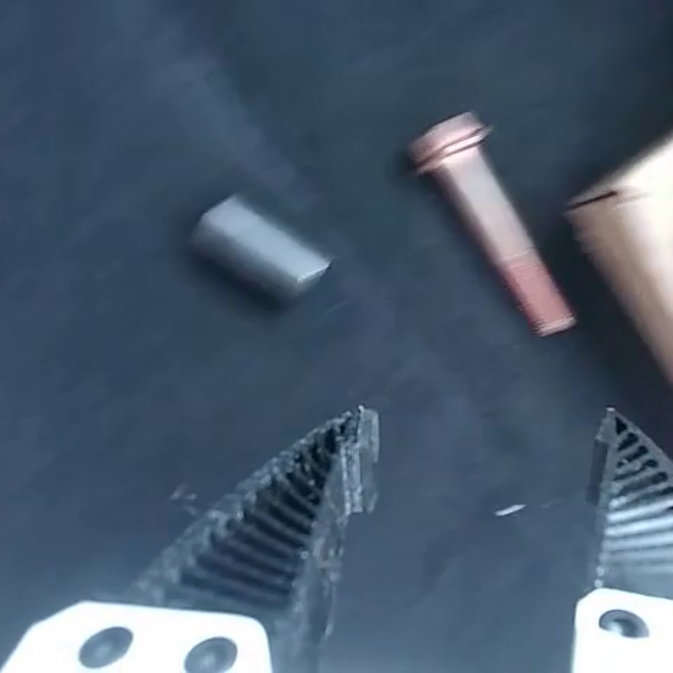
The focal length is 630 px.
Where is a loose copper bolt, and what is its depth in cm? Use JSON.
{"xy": [492, 225], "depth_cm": 20.1}
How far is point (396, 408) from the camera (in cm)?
21.4
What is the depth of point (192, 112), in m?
0.197
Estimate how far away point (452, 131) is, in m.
0.195
